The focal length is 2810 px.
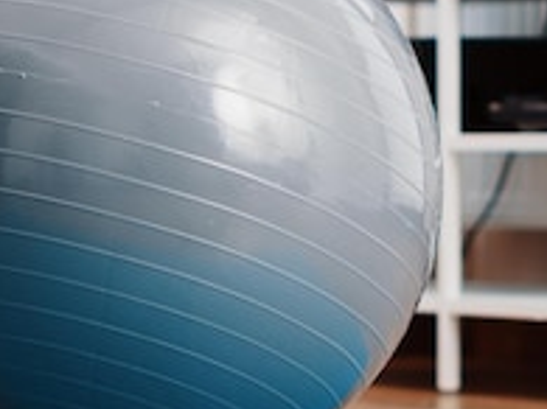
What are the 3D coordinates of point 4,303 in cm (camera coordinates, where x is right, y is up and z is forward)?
(-22, -8, 225)

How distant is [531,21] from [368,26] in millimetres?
2374

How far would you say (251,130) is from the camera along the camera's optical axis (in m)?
2.24

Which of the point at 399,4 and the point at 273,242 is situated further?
the point at 399,4

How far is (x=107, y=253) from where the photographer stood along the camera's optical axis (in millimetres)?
2219

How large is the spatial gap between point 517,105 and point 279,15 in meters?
1.86

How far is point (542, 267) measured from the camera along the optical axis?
16.0 ft

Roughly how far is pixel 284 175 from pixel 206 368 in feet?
0.57

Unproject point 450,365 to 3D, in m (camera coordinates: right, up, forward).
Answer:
(0.26, -0.24, 4.16)

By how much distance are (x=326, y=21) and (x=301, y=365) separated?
0.29 metres

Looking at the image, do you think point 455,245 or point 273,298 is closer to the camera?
point 273,298

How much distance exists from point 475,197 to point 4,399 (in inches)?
97.7

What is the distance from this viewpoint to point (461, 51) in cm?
429

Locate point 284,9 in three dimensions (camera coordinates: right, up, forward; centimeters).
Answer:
(1, 16, 228)

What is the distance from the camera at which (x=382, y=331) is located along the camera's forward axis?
7.85 feet

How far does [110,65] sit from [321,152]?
189 millimetres

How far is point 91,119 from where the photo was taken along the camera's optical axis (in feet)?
7.24

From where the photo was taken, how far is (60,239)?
7.26 ft

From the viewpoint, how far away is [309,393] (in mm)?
2370

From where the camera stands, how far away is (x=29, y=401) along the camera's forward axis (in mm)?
2315
